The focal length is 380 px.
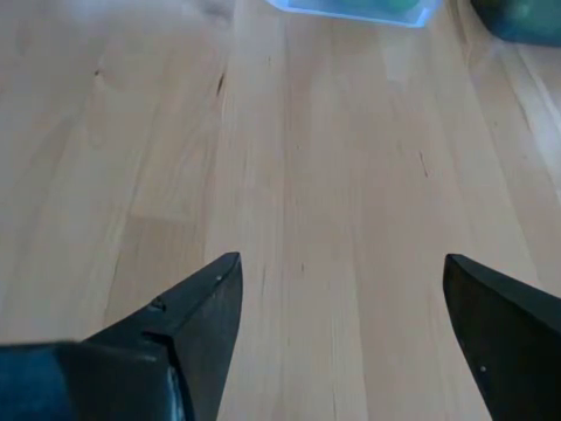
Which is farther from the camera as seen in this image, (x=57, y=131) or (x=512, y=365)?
(x=57, y=131)

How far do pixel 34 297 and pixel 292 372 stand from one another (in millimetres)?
140

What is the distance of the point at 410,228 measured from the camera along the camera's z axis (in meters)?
0.264

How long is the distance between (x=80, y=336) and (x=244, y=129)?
0.167 metres

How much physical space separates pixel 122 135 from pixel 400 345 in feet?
0.736

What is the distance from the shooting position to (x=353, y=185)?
0.275 meters

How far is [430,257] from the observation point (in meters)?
0.254

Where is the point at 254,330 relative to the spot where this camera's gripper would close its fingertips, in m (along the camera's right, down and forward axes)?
(-0.034, 0.048, 0.106)

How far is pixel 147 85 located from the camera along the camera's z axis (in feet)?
0.955

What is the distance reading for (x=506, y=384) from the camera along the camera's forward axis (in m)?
0.077

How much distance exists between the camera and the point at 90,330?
20.2cm

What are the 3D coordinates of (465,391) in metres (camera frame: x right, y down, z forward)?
(0.108, 0.105, 0.213)

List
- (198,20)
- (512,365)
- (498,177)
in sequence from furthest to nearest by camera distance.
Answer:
(198,20), (498,177), (512,365)

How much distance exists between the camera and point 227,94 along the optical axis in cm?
30.0

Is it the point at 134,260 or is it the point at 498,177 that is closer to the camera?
the point at 134,260

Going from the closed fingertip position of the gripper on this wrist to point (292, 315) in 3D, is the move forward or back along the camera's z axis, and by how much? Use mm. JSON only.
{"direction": "forward", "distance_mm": 113}

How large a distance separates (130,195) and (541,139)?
0.356 metres

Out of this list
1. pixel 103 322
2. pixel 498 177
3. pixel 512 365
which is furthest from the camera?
pixel 498 177

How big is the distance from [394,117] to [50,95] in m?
0.258

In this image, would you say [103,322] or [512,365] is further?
[103,322]

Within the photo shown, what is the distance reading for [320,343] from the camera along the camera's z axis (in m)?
0.215

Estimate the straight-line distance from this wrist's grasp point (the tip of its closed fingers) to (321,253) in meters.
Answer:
0.136

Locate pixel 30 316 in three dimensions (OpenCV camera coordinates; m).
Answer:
(-0.125, 0.053, 0.202)

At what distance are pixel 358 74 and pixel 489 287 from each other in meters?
0.292

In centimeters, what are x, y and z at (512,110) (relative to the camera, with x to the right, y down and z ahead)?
(22.6, -9.7, 35.3)

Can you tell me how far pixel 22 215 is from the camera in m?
0.227

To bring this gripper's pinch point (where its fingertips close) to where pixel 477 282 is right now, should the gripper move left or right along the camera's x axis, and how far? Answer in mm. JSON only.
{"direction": "right", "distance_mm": 27}
